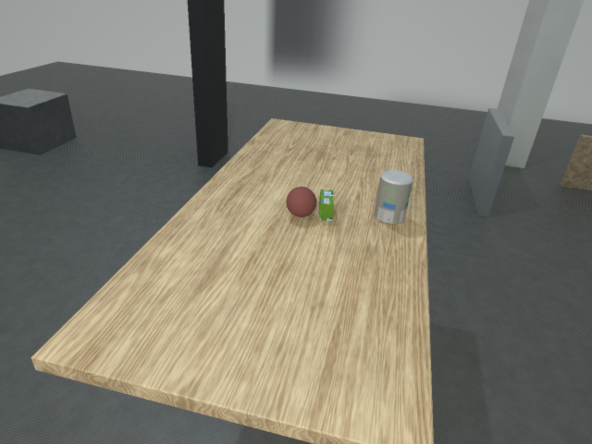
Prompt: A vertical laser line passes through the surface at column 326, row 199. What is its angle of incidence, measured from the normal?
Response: around 2 deg

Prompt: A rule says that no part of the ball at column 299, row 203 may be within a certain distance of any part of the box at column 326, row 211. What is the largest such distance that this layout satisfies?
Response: around 0.8 centimeters

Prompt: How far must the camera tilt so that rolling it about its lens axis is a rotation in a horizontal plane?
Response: around 59 deg

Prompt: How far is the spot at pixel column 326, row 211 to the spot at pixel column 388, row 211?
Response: around 14.2 centimeters

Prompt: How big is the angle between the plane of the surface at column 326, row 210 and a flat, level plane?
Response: around 90 deg

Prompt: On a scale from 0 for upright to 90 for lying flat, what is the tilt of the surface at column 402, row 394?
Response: around 90 deg

